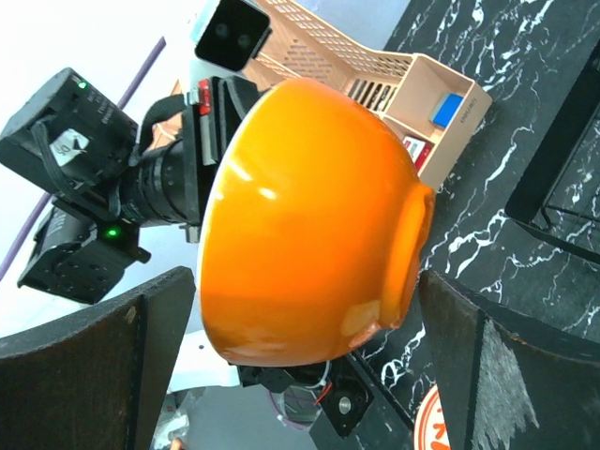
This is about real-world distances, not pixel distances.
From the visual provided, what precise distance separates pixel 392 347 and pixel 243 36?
0.379 meters

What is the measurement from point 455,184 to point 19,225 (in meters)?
0.632

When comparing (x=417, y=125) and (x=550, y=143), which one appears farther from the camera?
(x=417, y=125)

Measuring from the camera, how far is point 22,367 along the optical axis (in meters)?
0.068

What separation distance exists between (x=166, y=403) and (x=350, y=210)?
3.044ft

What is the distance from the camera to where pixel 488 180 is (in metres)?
0.450

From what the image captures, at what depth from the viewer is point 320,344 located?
13.4cm

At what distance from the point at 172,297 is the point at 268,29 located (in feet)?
0.654

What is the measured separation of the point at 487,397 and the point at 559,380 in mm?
31

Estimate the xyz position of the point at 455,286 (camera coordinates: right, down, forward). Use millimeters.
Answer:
(46, 18, 117)

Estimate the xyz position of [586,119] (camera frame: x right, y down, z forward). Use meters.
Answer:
(0.257, -0.095, 0.347)

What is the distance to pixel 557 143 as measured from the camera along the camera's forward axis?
344mm

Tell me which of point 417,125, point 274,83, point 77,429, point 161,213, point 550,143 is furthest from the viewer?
point 274,83

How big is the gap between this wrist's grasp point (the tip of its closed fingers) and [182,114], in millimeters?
141

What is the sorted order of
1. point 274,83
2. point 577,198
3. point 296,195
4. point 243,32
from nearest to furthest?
1. point 296,195
2. point 243,32
3. point 577,198
4. point 274,83

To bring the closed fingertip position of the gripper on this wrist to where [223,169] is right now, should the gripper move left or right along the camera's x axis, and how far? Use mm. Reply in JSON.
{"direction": "left", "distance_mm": 24}

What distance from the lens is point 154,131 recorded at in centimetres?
28.7

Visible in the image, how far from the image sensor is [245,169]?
0.392 ft

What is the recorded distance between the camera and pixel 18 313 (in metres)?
0.327

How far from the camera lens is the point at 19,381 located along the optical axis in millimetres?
67

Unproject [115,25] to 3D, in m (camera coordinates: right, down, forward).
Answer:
(-0.255, -0.277, 0.580)

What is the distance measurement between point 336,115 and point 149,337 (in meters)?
0.087

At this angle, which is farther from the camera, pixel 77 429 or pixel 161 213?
pixel 161 213

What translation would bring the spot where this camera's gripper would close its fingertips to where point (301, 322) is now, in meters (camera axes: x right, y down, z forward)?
(-0.001, 0.011, -0.024)

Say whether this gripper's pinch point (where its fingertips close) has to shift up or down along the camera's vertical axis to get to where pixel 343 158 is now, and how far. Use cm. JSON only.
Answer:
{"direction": "up", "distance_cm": 3.9}

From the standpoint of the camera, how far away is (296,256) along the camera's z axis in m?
0.118

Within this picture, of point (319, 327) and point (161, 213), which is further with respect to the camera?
point (161, 213)
